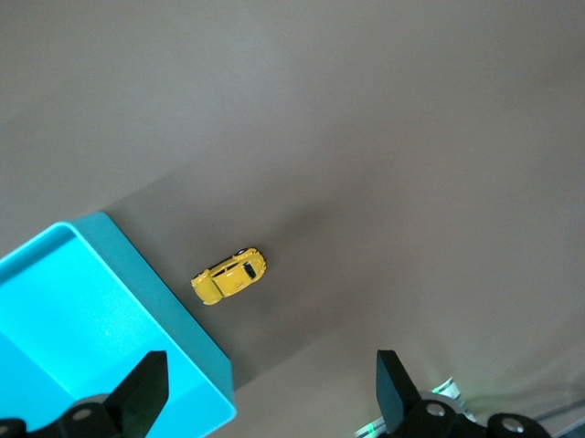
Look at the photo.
Question: Direction check: does moving the turquoise bin near x=86, y=307 to the yellow beetle car mean going left or right in the image?
Answer: right

Question: If the gripper travels 210mm the way it's pointing, do its fingertips pass the point level with the yellow beetle car? True or false?
Answer: false

